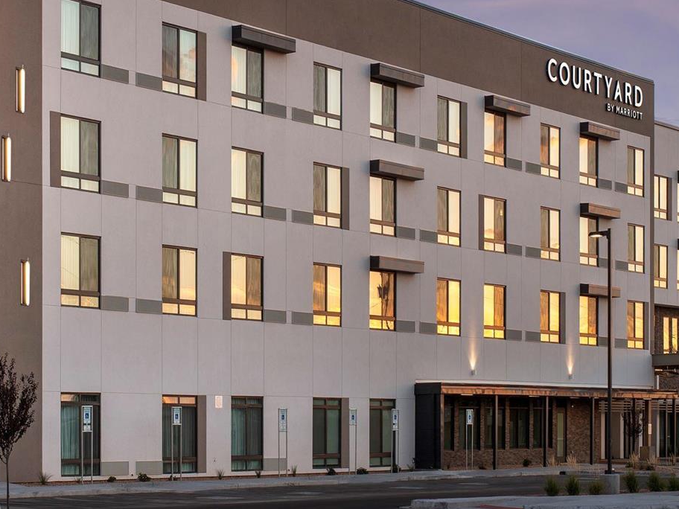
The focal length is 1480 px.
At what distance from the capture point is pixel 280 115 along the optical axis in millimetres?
53896

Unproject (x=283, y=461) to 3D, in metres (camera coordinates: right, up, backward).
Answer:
(-2.03, -7.41, -53.39)

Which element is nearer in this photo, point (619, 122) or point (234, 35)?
point (234, 35)

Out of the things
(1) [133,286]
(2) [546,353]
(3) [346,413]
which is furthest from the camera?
(2) [546,353]

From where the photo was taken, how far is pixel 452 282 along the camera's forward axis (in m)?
62.3

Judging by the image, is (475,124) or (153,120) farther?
(475,124)

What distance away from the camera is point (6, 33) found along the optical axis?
43.8 m

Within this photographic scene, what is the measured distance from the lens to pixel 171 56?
49796mm

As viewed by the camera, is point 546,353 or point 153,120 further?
point 546,353

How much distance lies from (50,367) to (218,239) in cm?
885

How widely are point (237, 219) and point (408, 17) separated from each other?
13.5 meters

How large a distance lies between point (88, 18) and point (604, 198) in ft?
110

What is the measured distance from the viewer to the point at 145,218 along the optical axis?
48491 millimetres

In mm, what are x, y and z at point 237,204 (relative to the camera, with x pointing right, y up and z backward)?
(-3604, 1782, -52286)

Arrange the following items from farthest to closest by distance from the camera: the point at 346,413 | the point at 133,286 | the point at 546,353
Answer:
the point at 546,353 → the point at 346,413 → the point at 133,286

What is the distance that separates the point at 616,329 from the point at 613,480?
111 ft

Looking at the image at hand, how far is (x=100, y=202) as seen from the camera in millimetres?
46852

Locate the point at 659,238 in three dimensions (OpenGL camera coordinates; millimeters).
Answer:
(16467, 857, -77543)

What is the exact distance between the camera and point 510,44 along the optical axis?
218 feet

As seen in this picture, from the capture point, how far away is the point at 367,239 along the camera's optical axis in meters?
57.8

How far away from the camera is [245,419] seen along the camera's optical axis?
52140 mm

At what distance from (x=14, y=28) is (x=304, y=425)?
1876 centimetres

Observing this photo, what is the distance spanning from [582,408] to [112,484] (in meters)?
31.9
